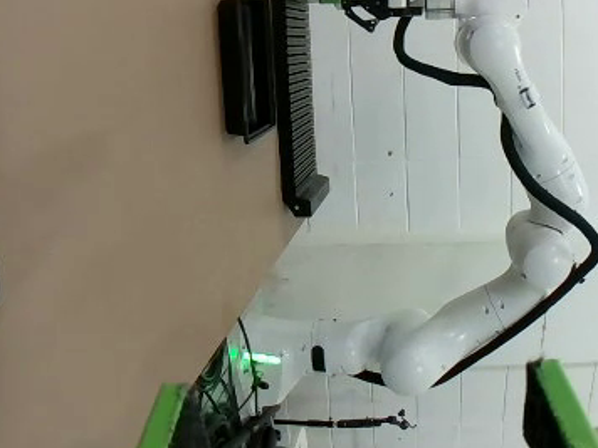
Let me check the distance from the point at (548, 291) to the point at (71, 276). In centimeters, please.
Straight line: 82.9cm.
Is the separation between the point at (42, 383) and the camera under 30cm? (Y/N)
N.
What's the z-distance of the point at (71, 276) from the camera (centimeters)?
41.4cm.
the depth at the point at (548, 291) (centimeters)?
Somewhere near 98.8cm.
Estimate the camera's range to the point at (27, 4). In centimeters, please.
Approximately 35.2cm.
How far is the point at (351, 237) from me, looking through this camera (centimeters)?
223.2cm, roughly.
